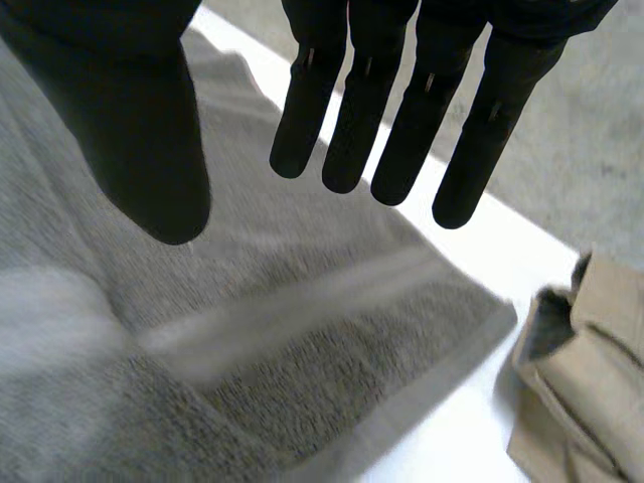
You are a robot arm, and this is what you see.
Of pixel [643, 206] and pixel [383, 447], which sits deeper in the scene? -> Pixel [643, 206] is more distant.
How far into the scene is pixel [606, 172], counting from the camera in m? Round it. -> Somewhere near 0.50 metres.
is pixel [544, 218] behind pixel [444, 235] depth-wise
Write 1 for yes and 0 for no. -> 1
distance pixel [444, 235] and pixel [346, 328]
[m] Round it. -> It's about 0.23 metres.
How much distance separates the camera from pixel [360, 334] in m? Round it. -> Estimated at 0.23 metres.
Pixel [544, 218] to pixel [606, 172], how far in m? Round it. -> Estimated: 0.09 metres.
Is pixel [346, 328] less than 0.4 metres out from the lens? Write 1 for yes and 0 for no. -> 1
